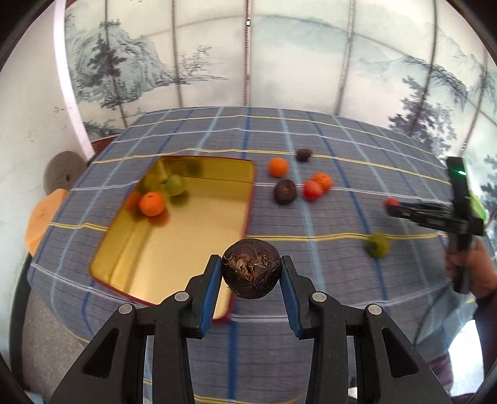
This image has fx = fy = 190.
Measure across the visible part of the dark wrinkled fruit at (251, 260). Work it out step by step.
True span ≈ 3.7 cm
Opposite edges: (251, 238), (251, 299)
Span in pixels = 299 − 238 = 61 px
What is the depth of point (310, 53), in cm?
65.5
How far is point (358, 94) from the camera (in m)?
0.75
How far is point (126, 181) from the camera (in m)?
0.34
